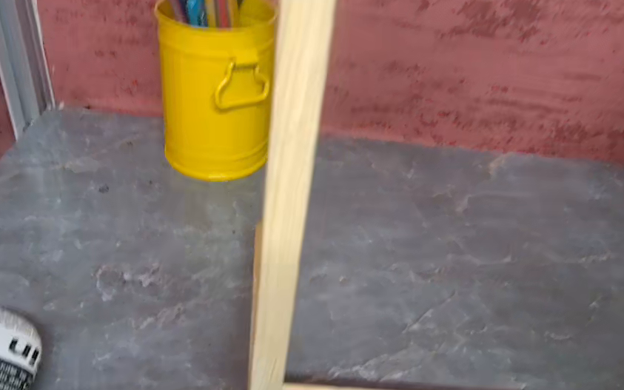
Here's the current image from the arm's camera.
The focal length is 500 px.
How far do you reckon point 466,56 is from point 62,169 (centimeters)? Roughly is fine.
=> Roughly 36 centimeters
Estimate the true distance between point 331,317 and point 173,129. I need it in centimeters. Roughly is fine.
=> Roughly 19 centimeters
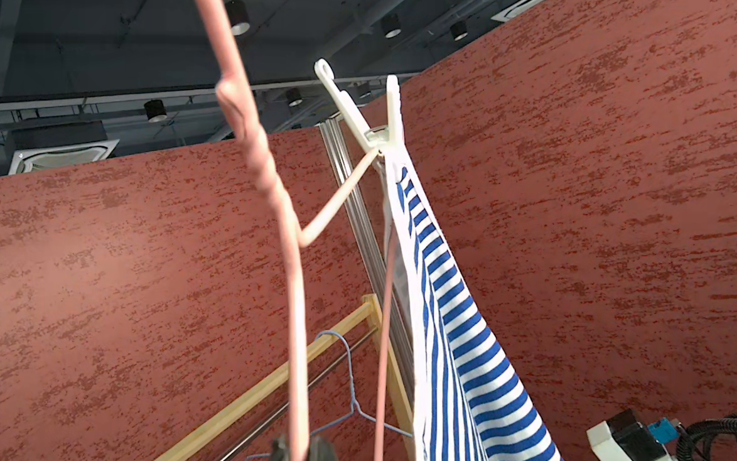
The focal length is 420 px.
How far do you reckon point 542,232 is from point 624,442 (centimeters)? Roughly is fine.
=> Roughly 47 centimeters
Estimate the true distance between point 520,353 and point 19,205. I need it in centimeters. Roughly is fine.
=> Roughly 92 centimeters
